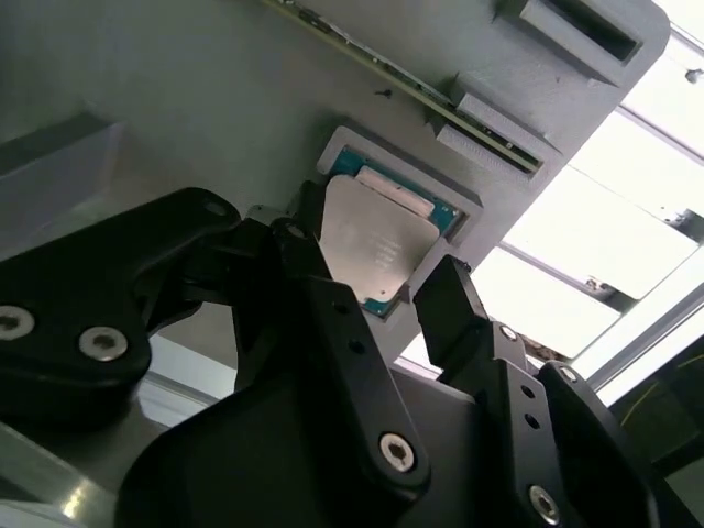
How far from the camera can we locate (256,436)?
0.07m

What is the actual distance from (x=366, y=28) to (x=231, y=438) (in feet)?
0.40

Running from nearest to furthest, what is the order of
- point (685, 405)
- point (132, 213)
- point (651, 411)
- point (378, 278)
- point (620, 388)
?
point (132, 213), point (378, 278), point (620, 388), point (685, 405), point (651, 411)

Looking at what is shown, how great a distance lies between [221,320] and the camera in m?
0.20

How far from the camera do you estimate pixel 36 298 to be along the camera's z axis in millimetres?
64

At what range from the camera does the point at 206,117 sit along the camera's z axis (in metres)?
0.15

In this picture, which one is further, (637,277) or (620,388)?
(620,388)

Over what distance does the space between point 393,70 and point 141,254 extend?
0.290 feet

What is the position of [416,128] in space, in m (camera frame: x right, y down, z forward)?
(0.022, -0.045, 0.148)

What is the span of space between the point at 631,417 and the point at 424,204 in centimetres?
156.6

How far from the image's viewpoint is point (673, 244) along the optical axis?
17.0 centimetres

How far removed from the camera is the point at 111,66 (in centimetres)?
14.5

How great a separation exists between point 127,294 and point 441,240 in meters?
0.11

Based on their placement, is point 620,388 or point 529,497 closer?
point 529,497

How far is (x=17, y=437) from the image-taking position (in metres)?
0.05

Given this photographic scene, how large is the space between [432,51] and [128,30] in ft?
0.32

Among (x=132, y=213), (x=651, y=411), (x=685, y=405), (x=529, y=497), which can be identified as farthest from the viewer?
(x=651, y=411)

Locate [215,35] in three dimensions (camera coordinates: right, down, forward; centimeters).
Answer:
(-4.3, -7.2, 13.8)

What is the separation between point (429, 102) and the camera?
118 millimetres

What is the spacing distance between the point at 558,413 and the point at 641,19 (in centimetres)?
10.0

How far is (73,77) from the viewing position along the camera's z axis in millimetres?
148

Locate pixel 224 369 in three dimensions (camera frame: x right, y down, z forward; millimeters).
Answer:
(-65, 56, 224)

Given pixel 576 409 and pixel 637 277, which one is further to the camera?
pixel 637 277
